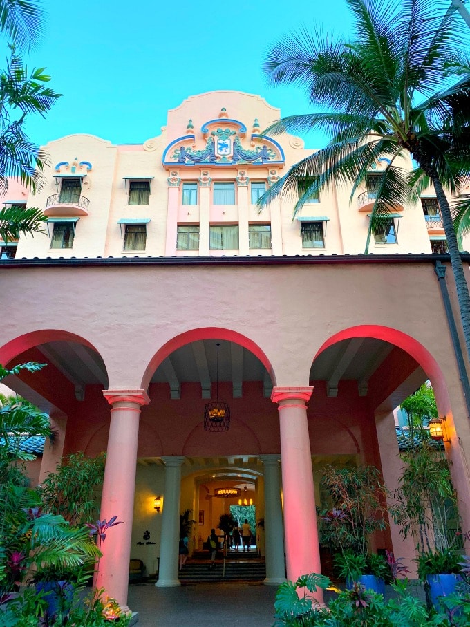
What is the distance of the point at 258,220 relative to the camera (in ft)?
75.0

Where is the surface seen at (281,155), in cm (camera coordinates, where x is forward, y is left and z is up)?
(2384, -227, 767)

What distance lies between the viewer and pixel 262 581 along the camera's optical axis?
1500 centimetres

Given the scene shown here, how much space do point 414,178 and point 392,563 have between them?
29.0 feet

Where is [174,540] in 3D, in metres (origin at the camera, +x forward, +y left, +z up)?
(13.98, 1.73, -6.49)

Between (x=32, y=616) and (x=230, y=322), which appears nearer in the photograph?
(x=32, y=616)

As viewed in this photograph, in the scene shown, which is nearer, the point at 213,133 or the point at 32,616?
the point at 32,616

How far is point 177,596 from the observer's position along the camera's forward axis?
1178 cm

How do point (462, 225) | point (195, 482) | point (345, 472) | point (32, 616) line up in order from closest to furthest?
point (32, 616)
point (345, 472)
point (462, 225)
point (195, 482)

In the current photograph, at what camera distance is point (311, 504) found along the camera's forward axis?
27.5ft

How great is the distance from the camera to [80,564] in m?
6.96

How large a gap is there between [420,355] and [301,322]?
8.10 ft

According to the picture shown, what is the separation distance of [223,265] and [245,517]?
3110 centimetres

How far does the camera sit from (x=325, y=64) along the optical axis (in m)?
10.5

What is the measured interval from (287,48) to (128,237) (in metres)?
13.7

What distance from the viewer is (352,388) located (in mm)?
14781

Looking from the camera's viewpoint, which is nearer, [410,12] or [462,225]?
[410,12]

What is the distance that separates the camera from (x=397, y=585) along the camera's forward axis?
7.03 m

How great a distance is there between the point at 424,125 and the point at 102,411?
37.1ft

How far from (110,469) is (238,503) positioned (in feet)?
71.5

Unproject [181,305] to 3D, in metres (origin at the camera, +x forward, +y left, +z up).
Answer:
(9.85, 1.08, 0.15)

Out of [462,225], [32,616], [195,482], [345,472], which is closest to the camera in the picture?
[32,616]

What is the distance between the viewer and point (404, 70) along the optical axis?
10.2 metres
